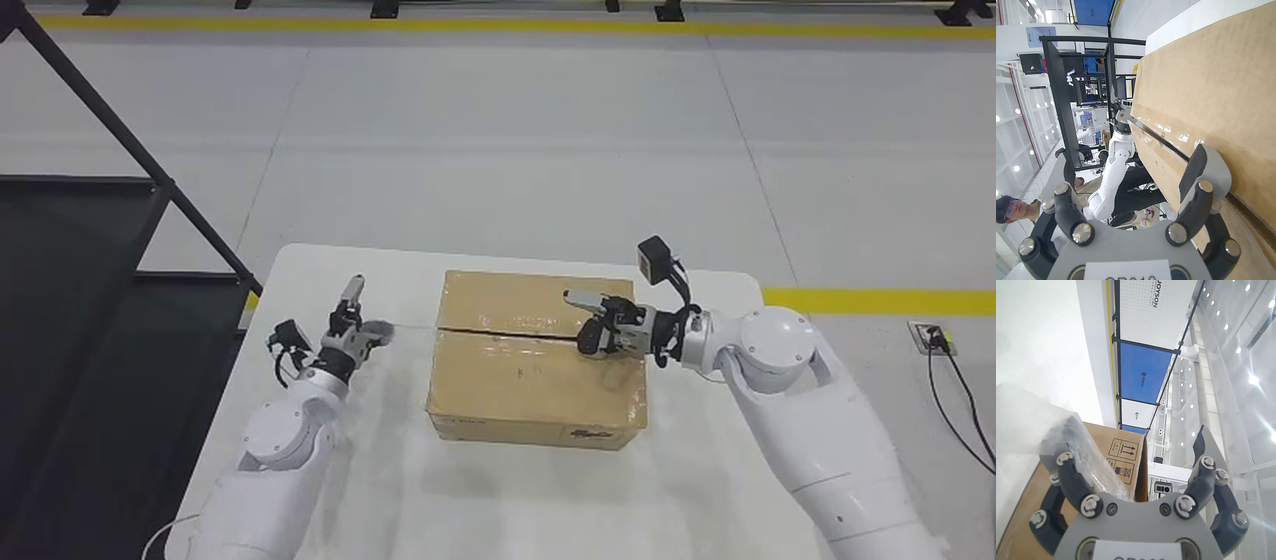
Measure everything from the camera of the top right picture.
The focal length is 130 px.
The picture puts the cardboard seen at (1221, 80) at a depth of ten centimetres.
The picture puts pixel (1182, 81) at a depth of fifteen centimetres.
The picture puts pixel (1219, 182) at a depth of eight centimetres.
